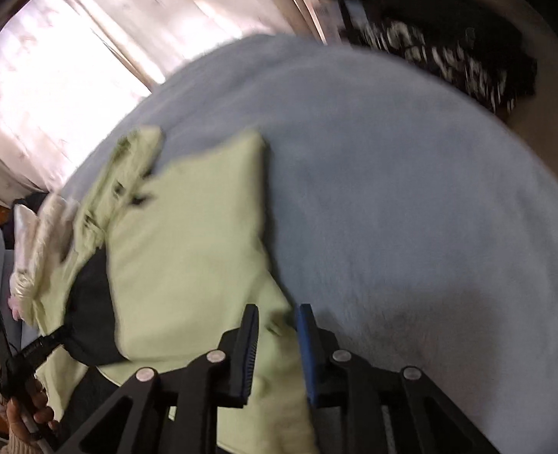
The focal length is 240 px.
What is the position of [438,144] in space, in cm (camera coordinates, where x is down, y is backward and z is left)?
(-7.4, -15.8, -13.6)

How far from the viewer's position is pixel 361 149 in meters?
0.187

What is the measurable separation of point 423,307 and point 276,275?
9.8 centimetres

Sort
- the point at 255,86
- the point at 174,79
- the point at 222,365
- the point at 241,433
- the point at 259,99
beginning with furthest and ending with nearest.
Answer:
the point at 174,79
the point at 255,86
the point at 259,99
the point at 241,433
the point at 222,365

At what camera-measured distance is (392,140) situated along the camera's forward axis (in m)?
0.179

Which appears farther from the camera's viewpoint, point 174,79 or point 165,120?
point 174,79

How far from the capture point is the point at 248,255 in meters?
0.157

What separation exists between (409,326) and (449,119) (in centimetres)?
19.7

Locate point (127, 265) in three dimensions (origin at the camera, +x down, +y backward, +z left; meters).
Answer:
(0.042, -0.238, 0.183)

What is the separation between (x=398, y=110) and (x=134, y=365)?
359 millimetres

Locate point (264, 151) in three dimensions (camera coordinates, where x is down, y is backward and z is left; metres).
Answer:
(-0.079, -0.236, 0.015)

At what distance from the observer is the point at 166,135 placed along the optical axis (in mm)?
400

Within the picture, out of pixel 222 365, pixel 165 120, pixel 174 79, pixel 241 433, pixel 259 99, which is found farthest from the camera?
pixel 174 79

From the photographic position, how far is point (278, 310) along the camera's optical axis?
135mm

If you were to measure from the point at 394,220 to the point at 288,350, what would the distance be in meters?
0.108

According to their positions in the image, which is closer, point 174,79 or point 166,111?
point 166,111

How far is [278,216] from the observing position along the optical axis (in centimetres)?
18.5

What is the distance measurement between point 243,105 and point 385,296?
0.324 m

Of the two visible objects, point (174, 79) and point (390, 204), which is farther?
point (174, 79)

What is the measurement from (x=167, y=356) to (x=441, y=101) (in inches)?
14.00

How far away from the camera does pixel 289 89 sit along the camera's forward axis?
29.2 centimetres

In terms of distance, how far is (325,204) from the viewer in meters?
0.172

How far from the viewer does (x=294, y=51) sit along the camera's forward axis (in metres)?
0.390
